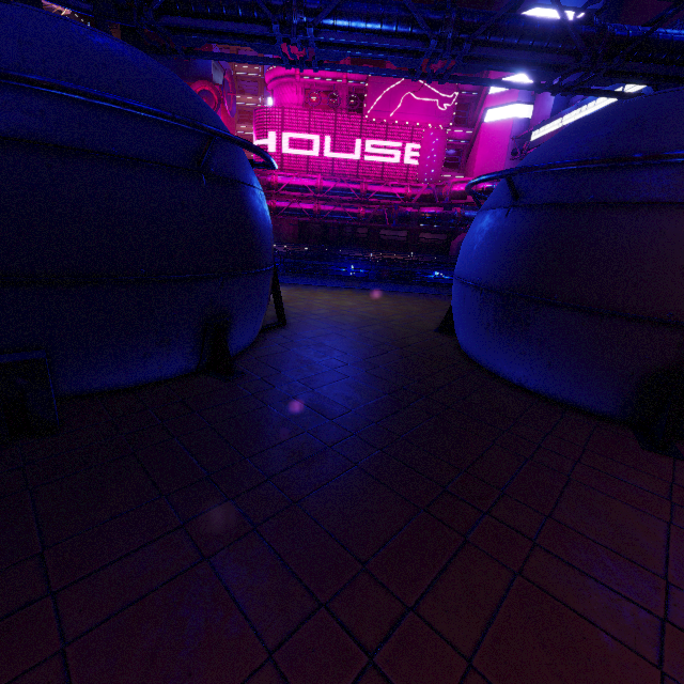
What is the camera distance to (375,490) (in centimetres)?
356

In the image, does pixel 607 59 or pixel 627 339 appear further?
pixel 607 59

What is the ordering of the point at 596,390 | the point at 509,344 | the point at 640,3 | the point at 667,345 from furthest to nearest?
the point at 640,3 > the point at 509,344 > the point at 596,390 > the point at 667,345

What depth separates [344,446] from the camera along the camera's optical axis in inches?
167

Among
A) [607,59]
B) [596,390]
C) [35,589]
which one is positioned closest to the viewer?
[35,589]

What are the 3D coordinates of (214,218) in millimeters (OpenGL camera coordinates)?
(-1978, 1912, -5297)

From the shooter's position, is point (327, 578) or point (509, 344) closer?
point (327, 578)

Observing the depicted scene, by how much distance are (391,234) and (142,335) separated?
41503 mm

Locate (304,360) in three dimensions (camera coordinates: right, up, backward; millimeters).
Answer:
(-766, -378, -6906)

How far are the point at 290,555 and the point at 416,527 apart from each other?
1.16m

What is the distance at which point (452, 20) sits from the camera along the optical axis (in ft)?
35.4

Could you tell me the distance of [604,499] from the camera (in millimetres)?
3686

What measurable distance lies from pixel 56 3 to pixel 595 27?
690 inches

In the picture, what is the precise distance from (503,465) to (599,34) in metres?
14.7

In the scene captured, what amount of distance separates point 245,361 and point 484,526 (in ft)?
16.0

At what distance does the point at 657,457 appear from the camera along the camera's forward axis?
453 centimetres

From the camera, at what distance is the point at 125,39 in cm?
1256

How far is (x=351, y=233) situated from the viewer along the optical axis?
4303 cm

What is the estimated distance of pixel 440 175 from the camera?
39125 mm

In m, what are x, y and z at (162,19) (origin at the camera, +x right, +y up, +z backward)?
(-5.66, 10.19, -10.82)

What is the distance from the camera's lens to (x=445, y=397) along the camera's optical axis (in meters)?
5.80

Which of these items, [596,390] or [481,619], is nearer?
[481,619]

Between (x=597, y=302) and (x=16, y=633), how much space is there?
6.88 metres
